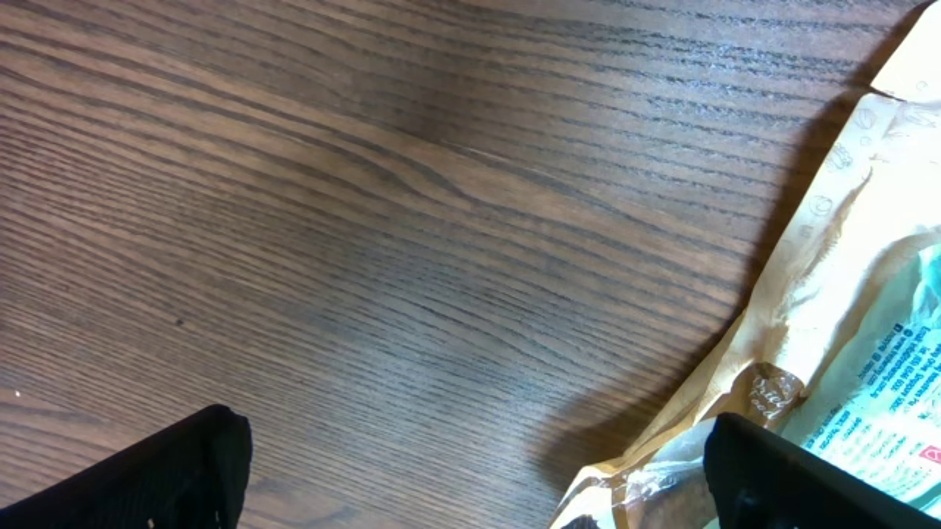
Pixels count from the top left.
Report the beige packet seen at (868,218)'s offset above or below the gripper's aim line in the gripper's own frame. (Unit: inches)
Up: 1.1 in.
In the photo, does the beige packet seen at (868,218) appear to the left of the hand? True or false?
False.
After a 5 in push forward along its pointing axis, is the end effector still shy of the beige packet seen at (868,218)? True or false?
False.
